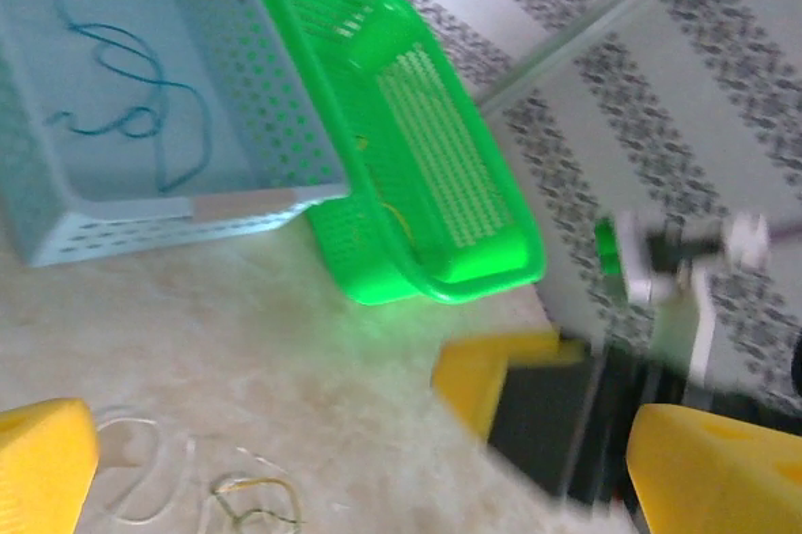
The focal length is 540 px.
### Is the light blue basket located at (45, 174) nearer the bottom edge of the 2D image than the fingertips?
No.

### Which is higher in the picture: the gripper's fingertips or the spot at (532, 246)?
The spot at (532, 246).

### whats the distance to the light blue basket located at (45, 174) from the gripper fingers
8.5 inches.

